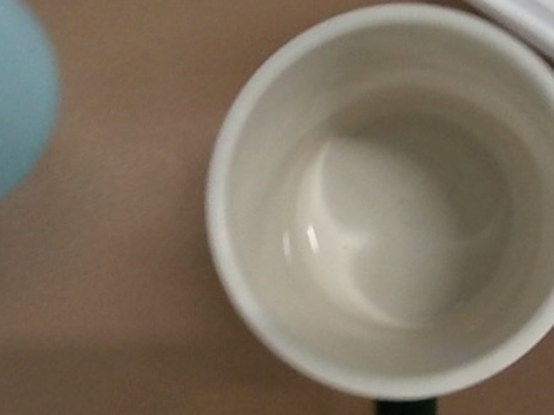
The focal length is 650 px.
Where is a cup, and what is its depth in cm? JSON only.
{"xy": [402, 179], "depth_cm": 23.1}
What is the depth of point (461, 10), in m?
0.240
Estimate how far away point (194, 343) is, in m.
0.251
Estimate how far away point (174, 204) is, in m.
0.251
